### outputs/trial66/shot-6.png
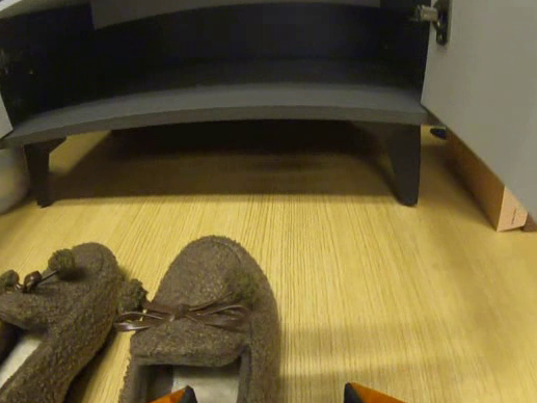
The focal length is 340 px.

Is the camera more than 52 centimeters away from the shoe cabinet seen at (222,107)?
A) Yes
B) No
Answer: B
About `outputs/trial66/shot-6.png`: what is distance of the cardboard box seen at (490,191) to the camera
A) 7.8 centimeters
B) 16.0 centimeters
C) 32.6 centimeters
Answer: C
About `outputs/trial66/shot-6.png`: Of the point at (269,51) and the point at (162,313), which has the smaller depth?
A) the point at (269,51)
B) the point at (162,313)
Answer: B
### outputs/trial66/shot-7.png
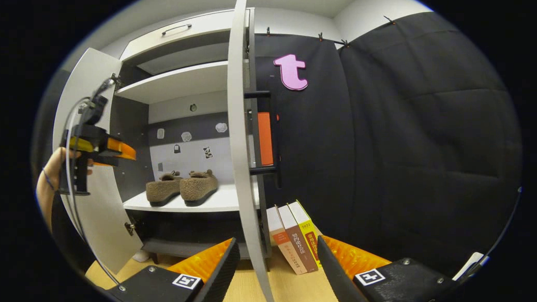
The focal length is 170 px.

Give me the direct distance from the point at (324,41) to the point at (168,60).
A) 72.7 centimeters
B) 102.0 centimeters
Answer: B
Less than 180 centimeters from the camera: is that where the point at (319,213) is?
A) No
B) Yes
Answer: B
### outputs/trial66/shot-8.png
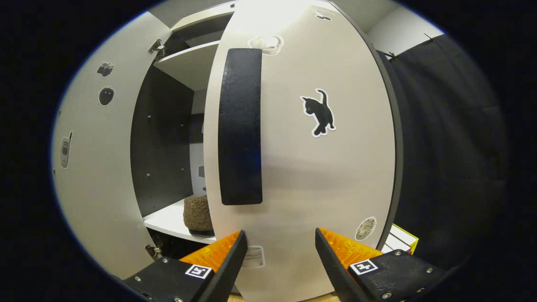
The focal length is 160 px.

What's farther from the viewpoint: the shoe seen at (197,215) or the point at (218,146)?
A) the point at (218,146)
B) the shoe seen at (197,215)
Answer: B
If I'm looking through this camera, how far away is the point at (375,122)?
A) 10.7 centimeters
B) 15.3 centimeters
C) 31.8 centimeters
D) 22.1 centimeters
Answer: B
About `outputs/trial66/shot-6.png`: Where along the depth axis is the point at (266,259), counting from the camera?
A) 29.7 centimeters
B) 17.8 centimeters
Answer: A
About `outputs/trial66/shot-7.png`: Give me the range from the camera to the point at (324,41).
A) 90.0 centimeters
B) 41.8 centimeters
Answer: A
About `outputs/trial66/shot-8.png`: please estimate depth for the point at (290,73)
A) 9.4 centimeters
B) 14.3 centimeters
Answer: B
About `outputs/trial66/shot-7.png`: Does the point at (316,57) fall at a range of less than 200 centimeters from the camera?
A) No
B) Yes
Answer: B
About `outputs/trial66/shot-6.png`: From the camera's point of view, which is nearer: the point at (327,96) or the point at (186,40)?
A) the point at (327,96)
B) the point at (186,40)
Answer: A
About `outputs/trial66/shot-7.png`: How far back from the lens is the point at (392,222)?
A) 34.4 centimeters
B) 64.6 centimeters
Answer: B
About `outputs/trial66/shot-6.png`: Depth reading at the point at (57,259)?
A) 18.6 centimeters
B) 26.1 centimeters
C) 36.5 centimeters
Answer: A
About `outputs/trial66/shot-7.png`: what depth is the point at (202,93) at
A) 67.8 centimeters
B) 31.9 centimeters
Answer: A
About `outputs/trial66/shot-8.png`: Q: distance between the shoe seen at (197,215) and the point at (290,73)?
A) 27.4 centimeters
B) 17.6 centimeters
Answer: A
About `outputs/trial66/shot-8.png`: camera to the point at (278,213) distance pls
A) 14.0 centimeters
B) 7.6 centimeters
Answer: A
